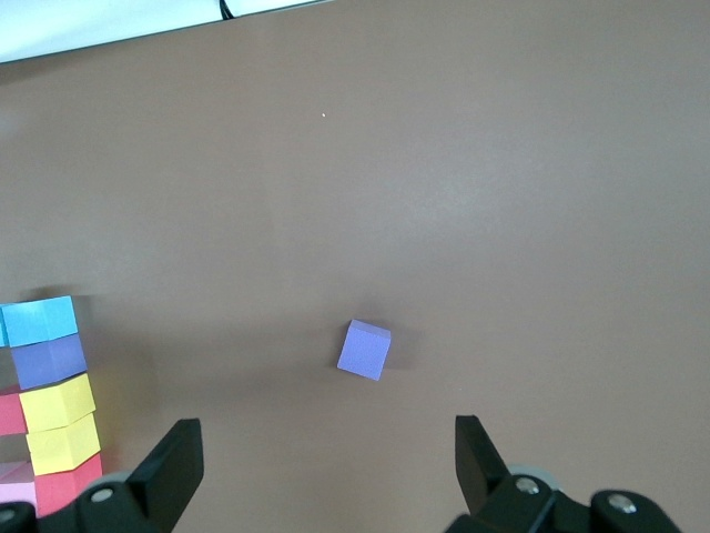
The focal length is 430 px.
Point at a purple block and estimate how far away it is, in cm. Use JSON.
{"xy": [363, 354], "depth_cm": 58.2}
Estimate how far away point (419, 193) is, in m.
0.622
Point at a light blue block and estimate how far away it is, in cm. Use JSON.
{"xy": [40, 321], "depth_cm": 60.9}
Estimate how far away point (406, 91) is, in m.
0.615
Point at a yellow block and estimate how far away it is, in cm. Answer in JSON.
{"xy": [56, 405], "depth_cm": 61.3}
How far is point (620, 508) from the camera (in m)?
0.093
